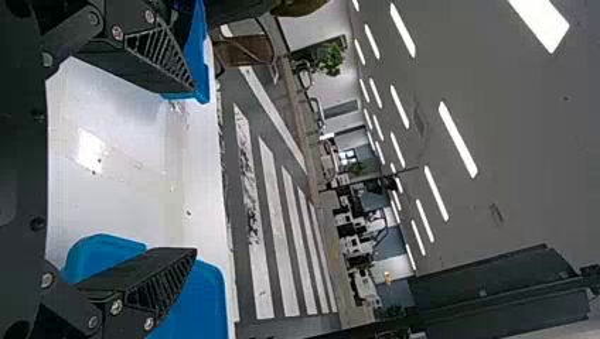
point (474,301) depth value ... 137 centimetres
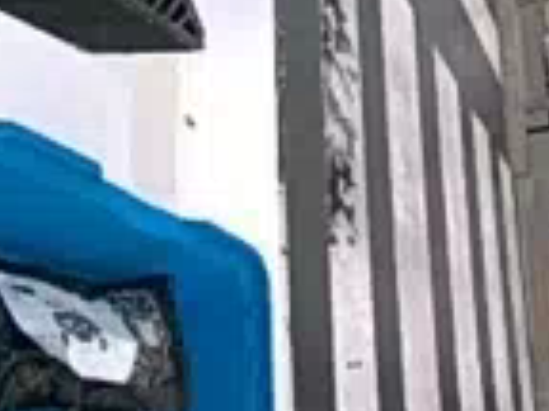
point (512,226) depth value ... 662 centimetres
